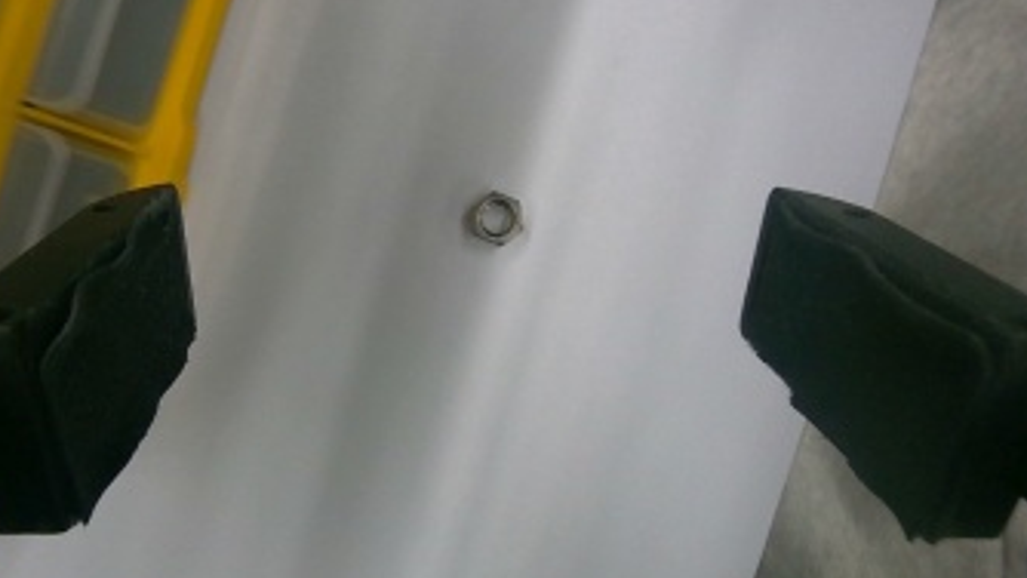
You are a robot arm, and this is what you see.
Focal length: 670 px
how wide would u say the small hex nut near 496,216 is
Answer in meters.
Roughly 0.022 meters.
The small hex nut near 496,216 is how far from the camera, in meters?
Its depth is about 0.290 meters.
